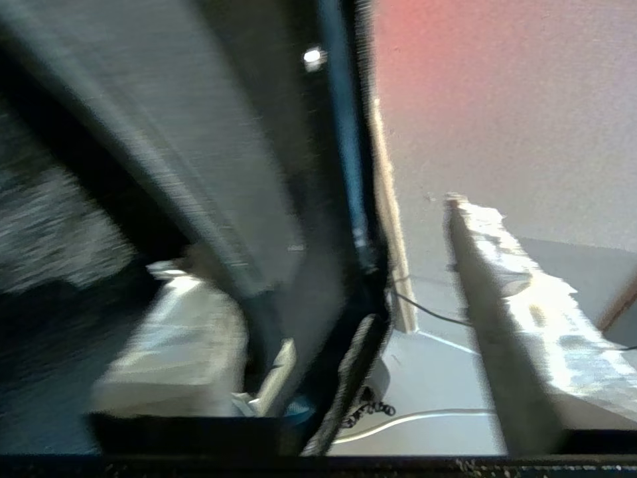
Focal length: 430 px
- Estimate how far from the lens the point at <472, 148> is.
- 39.4 cm
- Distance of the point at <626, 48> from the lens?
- 26.2 cm
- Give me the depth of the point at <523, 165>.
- 38.4 cm
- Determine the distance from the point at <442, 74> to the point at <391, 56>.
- 4.4 cm
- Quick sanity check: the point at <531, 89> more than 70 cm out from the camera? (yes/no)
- no
